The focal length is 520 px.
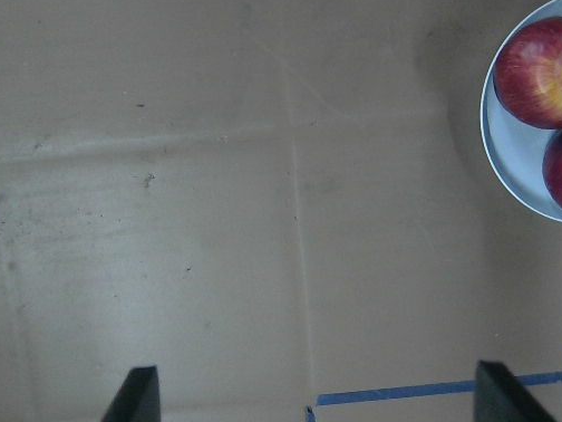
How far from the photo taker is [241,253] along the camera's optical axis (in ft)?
1.438

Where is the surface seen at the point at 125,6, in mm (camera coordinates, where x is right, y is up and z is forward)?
(-123, 162, 401)

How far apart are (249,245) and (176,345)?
0.357 ft

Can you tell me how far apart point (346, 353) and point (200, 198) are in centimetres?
18.5

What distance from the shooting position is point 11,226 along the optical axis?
0.429m

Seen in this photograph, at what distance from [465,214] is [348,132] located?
4.78 inches

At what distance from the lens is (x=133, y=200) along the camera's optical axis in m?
0.428

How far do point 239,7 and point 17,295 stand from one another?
0.303 m

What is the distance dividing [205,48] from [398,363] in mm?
313

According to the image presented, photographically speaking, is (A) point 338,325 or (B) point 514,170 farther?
(A) point 338,325

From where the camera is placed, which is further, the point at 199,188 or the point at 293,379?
the point at 293,379

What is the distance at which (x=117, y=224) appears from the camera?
0.431 metres

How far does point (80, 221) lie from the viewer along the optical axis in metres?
0.430

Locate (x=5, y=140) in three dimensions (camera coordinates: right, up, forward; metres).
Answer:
(-0.225, 0.058, 0.417)

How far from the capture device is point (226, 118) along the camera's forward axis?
41.9 cm

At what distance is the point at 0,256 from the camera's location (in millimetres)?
433

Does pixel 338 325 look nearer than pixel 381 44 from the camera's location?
No

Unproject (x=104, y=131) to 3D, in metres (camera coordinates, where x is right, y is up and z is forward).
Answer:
(-0.144, 0.065, 0.418)

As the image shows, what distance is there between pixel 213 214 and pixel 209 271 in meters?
0.049

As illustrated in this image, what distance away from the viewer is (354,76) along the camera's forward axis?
0.415m

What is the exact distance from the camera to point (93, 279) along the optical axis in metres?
0.439
